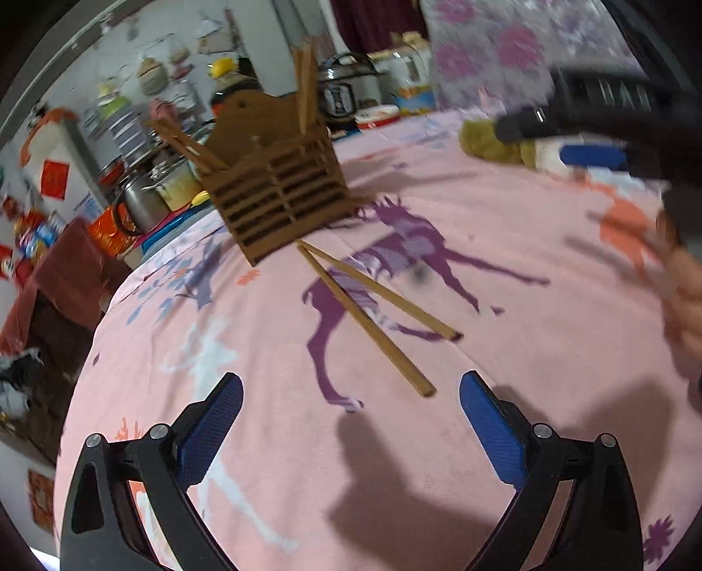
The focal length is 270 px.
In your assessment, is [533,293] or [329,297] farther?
[329,297]

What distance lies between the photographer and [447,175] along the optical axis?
12.50 inches

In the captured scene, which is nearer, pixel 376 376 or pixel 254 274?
pixel 376 376

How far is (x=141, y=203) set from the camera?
2.338ft

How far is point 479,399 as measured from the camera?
91 millimetres

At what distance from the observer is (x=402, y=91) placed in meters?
0.571

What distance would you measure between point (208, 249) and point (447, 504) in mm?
442

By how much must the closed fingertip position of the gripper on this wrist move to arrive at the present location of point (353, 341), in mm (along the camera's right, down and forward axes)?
(1, -6, 51)

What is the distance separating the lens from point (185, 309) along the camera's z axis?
27.9cm

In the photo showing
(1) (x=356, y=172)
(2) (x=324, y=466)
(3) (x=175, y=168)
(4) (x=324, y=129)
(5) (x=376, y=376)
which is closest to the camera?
(2) (x=324, y=466)

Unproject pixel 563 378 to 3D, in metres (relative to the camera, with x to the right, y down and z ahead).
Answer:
(0.121, 0.045, 0.115)

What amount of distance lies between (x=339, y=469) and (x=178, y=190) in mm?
995

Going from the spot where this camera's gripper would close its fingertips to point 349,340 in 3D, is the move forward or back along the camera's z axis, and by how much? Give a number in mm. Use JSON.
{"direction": "forward", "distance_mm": 52}

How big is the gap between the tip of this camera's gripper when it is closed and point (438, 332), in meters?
0.067

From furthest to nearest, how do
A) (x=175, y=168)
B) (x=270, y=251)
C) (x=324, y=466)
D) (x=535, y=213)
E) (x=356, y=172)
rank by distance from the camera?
1. (x=175, y=168)
2. (x=356, y=172)
3. (x=270, y=251)
4. (x=535, y=213)
5. (x=324, y=466)

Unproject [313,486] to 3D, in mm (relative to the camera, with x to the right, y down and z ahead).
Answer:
(-21, 100, 118)

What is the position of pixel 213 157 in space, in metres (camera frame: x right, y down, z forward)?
(-0.141, -0.143, 0.220)

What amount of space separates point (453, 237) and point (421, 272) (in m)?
0.051

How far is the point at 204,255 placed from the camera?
1.236 feet

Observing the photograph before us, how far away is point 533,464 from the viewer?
0.053 meters

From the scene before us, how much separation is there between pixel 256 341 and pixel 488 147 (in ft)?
1.239

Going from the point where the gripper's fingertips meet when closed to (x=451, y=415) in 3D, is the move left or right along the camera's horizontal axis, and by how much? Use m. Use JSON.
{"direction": "right", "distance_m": 0.052}

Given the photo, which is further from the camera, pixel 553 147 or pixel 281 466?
pixel 553 147

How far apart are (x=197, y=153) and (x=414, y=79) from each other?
68.3 centimetres

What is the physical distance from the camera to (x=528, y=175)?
0.275 metres

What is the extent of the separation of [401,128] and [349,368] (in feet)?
1.918

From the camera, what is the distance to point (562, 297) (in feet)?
0.489
